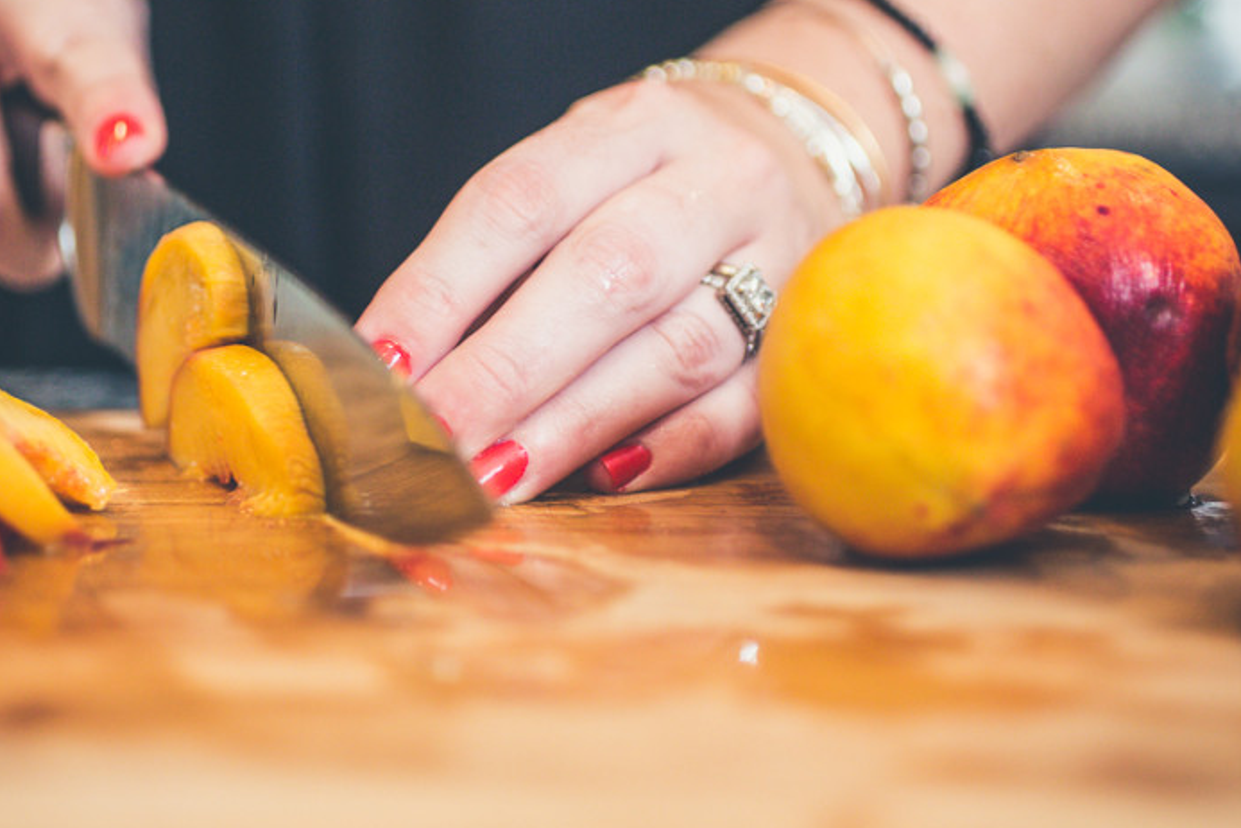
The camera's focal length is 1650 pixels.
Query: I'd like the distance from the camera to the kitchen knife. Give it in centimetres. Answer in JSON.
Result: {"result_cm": 35.3}
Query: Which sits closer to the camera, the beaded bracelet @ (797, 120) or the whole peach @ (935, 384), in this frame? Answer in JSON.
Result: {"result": "whole peach"}
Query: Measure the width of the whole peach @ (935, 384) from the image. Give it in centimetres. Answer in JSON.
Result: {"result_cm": 6.3}
